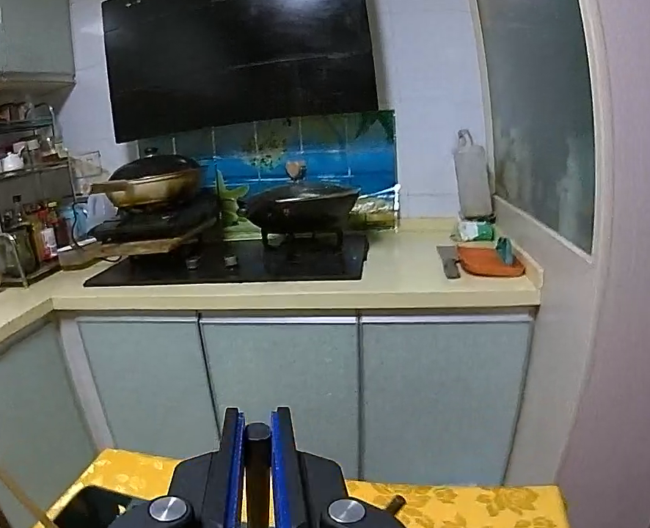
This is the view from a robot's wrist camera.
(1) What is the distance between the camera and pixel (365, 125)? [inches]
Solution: 53.8 inches
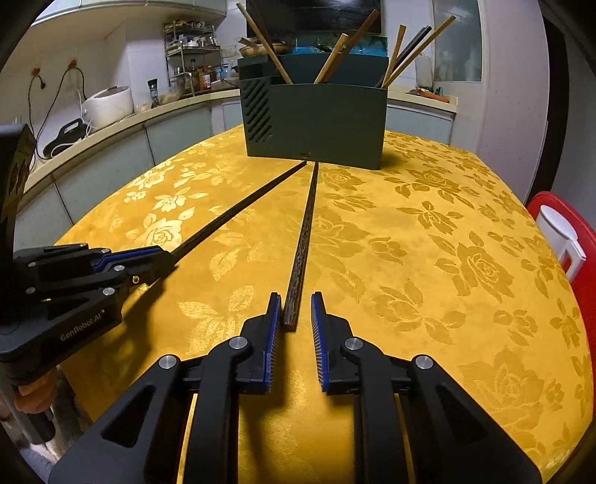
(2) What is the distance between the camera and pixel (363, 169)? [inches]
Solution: 11.4 inches
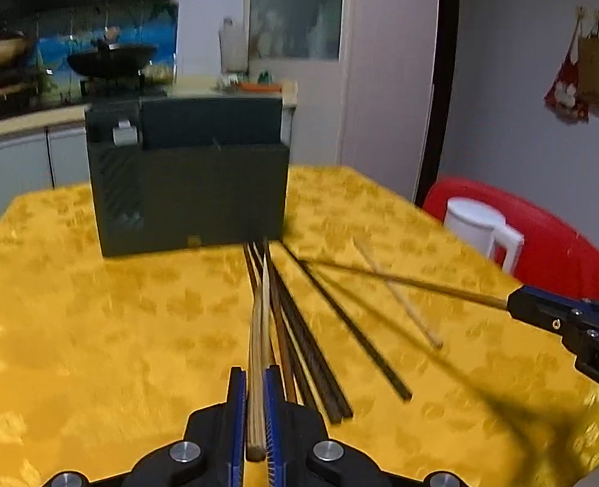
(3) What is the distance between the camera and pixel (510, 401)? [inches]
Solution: 9.7 inches
